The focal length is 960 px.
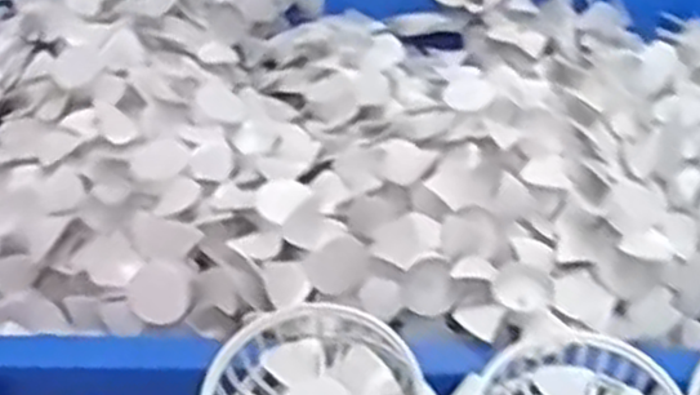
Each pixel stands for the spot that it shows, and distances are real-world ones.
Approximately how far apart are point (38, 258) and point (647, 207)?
31.5cm

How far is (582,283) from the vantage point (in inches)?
18.87

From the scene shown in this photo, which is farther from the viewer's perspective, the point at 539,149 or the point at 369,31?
the point at 369,31

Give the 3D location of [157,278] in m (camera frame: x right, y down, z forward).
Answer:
(-0.094, 0.040, 0.474)

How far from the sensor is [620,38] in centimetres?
65.9

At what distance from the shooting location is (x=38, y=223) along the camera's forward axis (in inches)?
20.13

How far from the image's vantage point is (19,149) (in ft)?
1.798

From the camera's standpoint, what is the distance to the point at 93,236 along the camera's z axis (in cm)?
51.4

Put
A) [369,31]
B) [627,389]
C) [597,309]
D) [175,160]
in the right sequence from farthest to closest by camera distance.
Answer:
[369,31], [175,160], [597,309], [627,389]

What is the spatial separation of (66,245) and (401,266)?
0.583ft

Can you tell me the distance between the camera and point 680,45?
61.9 cm

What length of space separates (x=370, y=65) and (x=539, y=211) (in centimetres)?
17.1

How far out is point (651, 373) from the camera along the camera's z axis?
0.394 m

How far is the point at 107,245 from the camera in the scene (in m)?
0.510

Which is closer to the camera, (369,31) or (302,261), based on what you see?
(302,261)

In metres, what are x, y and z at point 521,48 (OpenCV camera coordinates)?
(0.121, -0.105, 0.675)

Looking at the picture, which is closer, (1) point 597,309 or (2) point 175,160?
(1) point 597,309

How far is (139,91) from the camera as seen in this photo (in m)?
0.549

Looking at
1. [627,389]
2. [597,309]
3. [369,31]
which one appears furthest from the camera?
[369,31]

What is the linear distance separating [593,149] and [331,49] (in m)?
0.196

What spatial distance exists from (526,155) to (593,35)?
17.8 cm

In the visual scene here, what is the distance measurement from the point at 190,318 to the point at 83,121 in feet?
0.477

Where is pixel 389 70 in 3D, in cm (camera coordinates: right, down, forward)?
(2.7, -8.4, 63.2)
